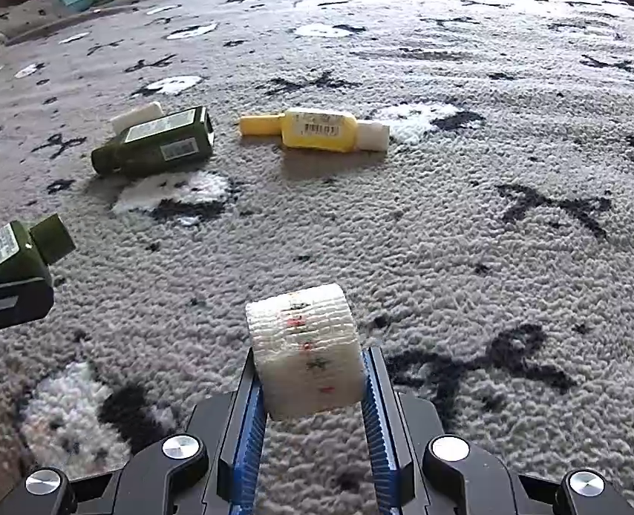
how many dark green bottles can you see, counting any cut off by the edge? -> two
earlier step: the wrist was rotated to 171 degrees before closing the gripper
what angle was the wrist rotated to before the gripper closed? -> 171 degrees
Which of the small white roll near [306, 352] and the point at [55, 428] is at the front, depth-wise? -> the small white roll near [306, 352]
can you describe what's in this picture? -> a gripper with blue-lined jaws is around a white roll with small printed marks, over a grey patterned fuzzy blanket or carpet with green and yellow bottles lying on it.
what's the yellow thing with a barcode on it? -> it's a small plastic bottle lying on its side.
